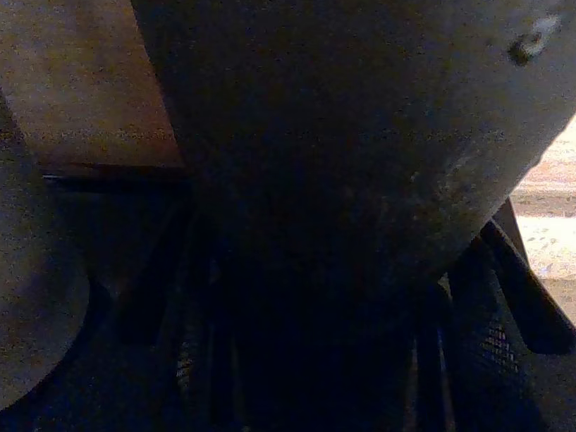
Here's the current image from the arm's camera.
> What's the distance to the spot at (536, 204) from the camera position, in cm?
18.7
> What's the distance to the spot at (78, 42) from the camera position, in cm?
13.9
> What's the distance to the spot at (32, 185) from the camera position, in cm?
9.6
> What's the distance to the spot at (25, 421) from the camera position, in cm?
11.2
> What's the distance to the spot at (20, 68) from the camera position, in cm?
14.7
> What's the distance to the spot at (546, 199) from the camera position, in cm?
18.8
